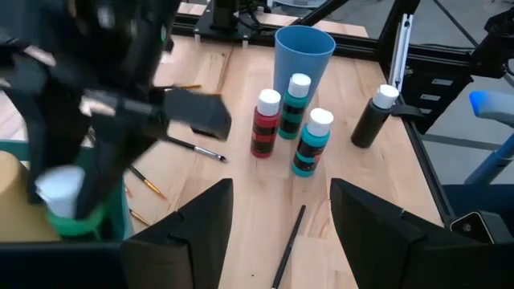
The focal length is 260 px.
Q1. If the teal bottle located at [295, 103] and the black bottle located at [379, 107] exchange spots in this image, where does the black bottle located at [379, 107] sit relative to the teal bottle located at [295, 103], left or right?
[1] right [2] left
A1. 2

Q2. Sweeping your eyes across this photo in one direction, from which side, left or right, should you start so that the black bottle located at [379, 107] is seen before the teal bottle located at [295, 103]?
[1] left [2] right
A2. 2

